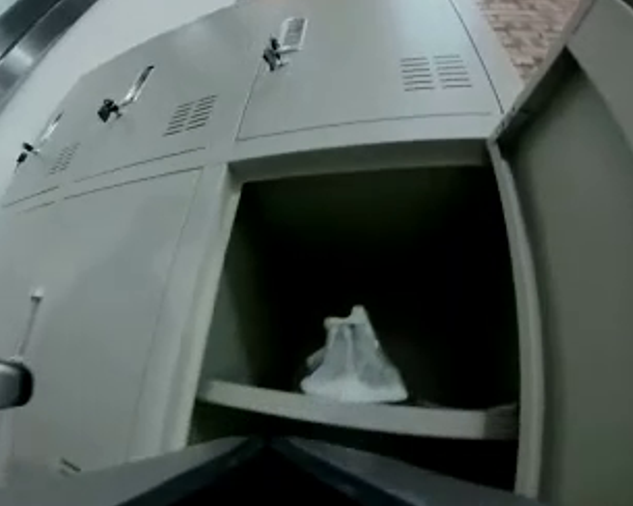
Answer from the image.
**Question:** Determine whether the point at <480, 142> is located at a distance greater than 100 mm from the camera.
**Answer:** Yep.

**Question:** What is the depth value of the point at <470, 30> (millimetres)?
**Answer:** 324 mm.

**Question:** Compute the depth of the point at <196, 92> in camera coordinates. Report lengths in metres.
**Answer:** 0.400 m.

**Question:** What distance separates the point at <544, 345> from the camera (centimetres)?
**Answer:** 16.9 cm.

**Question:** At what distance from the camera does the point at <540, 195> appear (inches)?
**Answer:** 7.8 in.

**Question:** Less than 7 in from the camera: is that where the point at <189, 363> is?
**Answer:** Nope.

